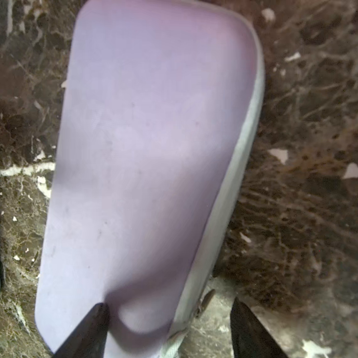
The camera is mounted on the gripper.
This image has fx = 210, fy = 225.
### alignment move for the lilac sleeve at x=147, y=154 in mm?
9 mm left, 64 mm up

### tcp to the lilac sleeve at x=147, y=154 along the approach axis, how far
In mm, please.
16 mm

